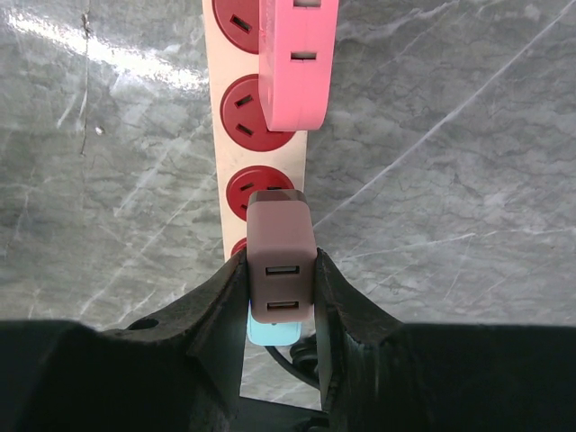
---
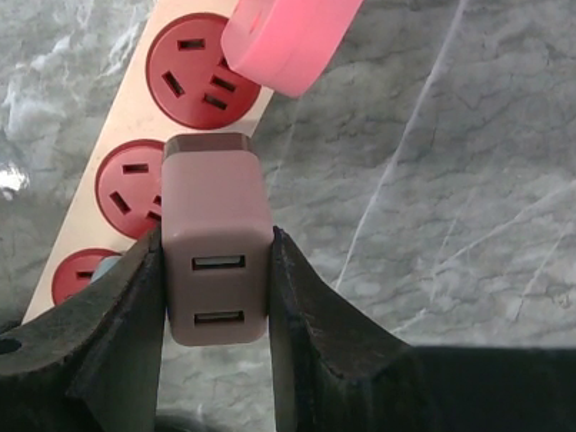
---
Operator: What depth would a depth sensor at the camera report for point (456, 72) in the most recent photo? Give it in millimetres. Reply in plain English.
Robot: 205 millimetres, roughly.
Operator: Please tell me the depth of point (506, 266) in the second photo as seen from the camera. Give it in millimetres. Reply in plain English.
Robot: I'd say 236 millimetres.
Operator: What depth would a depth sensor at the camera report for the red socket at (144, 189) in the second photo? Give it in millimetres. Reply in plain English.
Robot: Looks like 185 millimetres.
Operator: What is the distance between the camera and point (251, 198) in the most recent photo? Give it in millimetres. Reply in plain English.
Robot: About 138 millimetres from the camera.
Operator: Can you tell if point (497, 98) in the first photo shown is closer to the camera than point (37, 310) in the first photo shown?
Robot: yes
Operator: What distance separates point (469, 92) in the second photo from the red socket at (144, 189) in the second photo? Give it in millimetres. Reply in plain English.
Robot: 122 millimetres
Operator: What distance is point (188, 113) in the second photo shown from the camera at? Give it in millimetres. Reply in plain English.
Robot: Point (188, 113) in the second photo shown sits about 175 millimetres away.
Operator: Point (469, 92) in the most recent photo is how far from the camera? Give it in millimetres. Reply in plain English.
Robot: 208 millimetres, roughly.
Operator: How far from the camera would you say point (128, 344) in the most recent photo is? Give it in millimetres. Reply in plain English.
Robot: Roughly 77 millimetres from the viewpoint.
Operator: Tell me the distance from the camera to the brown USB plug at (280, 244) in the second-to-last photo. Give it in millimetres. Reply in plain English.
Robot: Depth: 128 millimetres.
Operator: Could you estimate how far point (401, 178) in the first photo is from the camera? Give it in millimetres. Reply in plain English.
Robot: It's roughly 217 millimetres from the lens.
